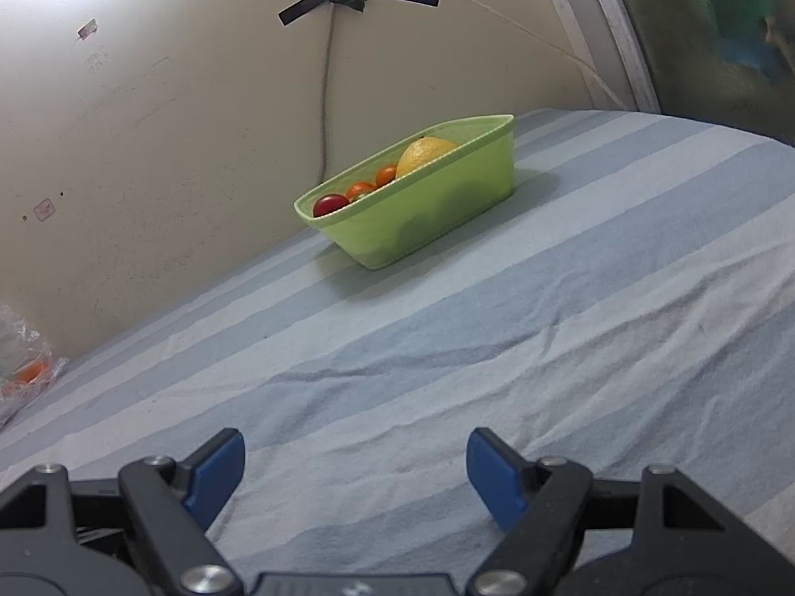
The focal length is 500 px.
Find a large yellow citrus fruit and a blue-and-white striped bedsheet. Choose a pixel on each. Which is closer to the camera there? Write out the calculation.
Large yellow citrus fruit: pixel (426, 149), depth ≈ 34.4 cm
Blue-and-white striped bedsheet: pixel (677, 291), depth ≈ 18.3 cm
Compare the depths: 18.3 < 34.4
Closer to the camera: blue-and-white striped bedsheet
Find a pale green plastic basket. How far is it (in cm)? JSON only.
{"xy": [392, 221], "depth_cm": 33.1}
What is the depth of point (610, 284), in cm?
21.1
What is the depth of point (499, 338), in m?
0.224
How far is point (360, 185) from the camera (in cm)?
45.5
